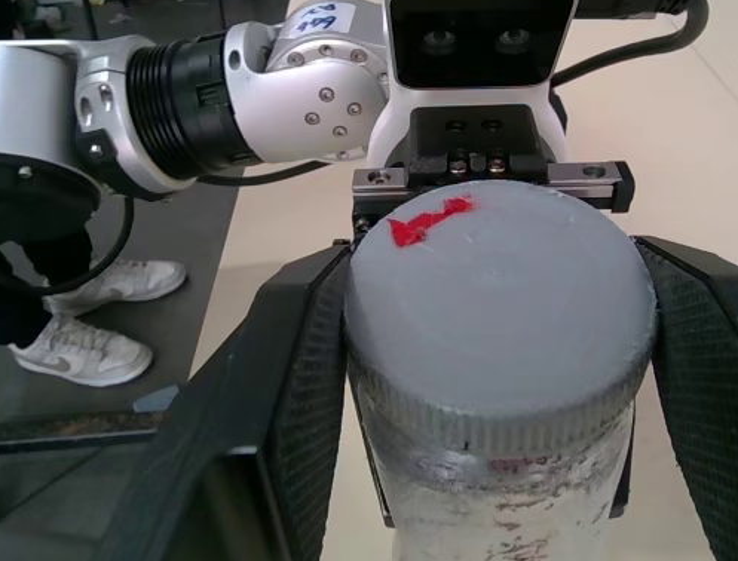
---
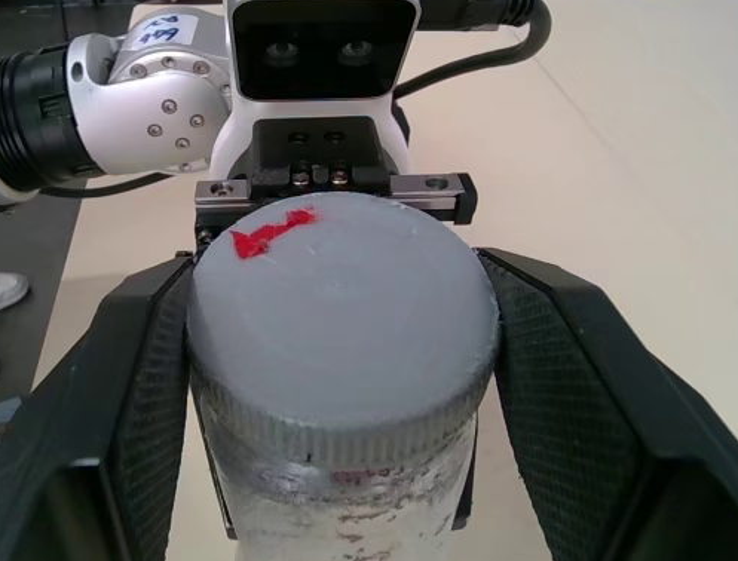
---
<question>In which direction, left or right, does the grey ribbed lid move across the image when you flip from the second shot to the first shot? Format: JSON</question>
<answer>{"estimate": "right"}</answer>
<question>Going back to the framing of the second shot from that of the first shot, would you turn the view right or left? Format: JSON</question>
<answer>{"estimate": "right"}</answer>
